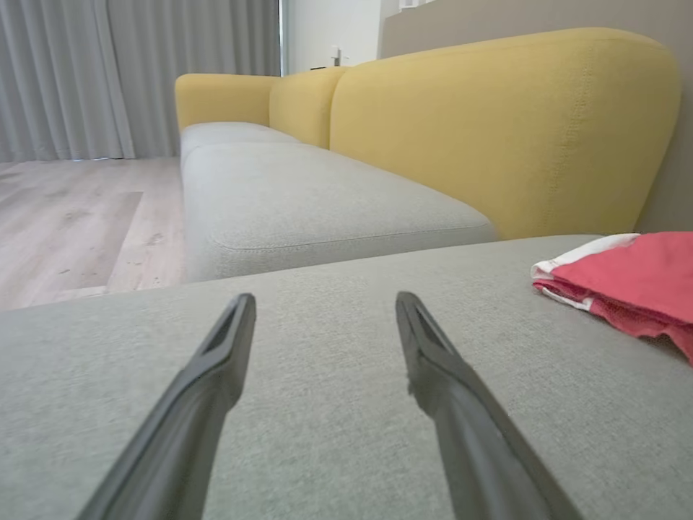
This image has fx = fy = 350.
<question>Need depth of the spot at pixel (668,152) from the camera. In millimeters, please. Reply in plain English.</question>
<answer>Around 751 millimetres.</answer>
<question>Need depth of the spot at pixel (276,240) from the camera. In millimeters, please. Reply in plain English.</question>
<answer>Around 531 millimetres.</answer>
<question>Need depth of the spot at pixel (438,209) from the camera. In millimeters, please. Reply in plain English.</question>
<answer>Around 683 millimetres.</answer>
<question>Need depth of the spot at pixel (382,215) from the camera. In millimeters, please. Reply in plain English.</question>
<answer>Around 628 millimetres.</answer>
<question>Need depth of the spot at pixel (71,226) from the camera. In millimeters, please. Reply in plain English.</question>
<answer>Around 1445 millimetres.</answer>
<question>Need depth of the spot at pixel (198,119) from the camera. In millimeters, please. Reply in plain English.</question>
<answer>Around 2444 millimetres.</answer>
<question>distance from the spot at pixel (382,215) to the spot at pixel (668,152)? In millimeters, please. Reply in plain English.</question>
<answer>About 631 millimetres apart.</answer>
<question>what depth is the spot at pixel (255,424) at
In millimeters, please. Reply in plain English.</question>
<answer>167 millimetres from the camera.</answer>
